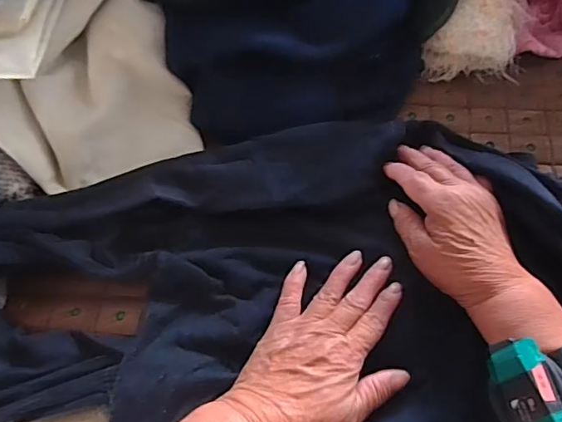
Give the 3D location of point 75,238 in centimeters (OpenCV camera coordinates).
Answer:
(-15.8, 2.4, 42.3)

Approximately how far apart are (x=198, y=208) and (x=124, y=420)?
0.167 m

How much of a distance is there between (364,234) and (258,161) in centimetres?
10.7

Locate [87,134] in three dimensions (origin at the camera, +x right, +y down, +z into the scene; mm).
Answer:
(-162, -63, 467)

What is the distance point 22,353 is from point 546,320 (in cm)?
38.0

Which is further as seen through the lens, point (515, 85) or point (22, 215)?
point (515, 85)

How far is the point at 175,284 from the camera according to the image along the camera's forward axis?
16.05 inches

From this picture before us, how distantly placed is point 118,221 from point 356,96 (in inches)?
9.29

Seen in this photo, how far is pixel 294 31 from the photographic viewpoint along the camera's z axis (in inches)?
19.04

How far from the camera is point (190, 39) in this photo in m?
0.482

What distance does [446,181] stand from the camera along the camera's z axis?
1.312 feet

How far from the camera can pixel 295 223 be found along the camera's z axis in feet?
1.380

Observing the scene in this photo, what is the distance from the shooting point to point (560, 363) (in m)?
0.304

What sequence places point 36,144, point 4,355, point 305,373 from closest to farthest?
point 305,373
point 4,355
point 36,144

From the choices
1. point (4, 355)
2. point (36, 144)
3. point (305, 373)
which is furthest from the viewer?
point (36, 144)

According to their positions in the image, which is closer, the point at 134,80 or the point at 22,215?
the point at 22,215

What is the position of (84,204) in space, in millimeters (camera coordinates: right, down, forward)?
(-156, -3, 440)

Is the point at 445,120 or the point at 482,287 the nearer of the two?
the point at 482,287

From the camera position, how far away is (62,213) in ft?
1.422

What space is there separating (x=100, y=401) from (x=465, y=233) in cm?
29.2

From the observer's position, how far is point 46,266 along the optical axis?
412 millimetres

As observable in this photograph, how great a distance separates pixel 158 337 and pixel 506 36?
16.03 inches

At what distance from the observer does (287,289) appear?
1.323ft
